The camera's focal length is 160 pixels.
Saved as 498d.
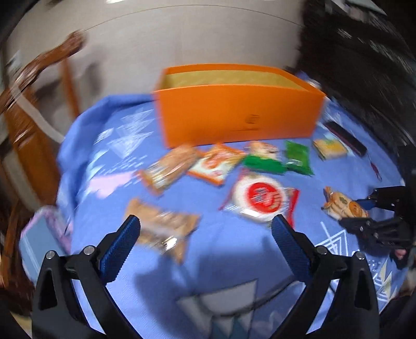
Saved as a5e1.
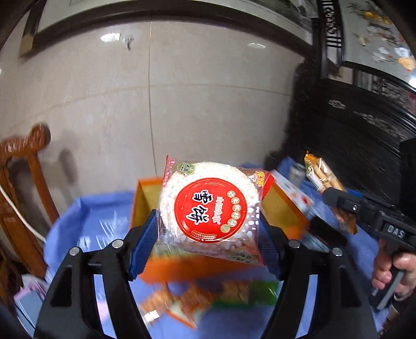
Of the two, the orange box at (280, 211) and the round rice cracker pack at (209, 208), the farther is the orange box.
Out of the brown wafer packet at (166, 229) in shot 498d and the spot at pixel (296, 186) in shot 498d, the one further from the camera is the spot at pixel (296, 186) in shot 498d.
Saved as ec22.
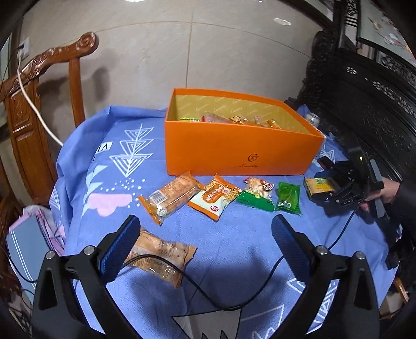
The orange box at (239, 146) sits 27.3 centimeters from the camera.
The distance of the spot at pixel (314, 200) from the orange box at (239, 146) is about 21.9 centimeters.
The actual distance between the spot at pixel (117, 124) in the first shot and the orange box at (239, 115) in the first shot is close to 32.8 centimeters.
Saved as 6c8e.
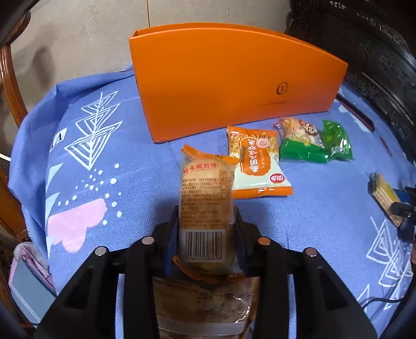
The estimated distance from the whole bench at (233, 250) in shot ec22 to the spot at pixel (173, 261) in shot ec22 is 9.0 centimeters.
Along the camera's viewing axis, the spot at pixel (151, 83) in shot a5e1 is 35.7 centimeters out.
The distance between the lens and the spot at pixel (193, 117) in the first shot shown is 25.1 centimeters.
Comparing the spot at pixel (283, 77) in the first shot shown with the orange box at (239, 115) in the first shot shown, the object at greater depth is the spot at pixel (283, 77) in the first shot shown.
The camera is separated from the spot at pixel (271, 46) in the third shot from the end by 40.0 centimeters.
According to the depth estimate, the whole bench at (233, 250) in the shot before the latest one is 21.2 centimeters from the camera.
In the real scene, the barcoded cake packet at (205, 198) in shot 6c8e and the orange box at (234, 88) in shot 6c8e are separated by 11.1 centimeters, point to point.
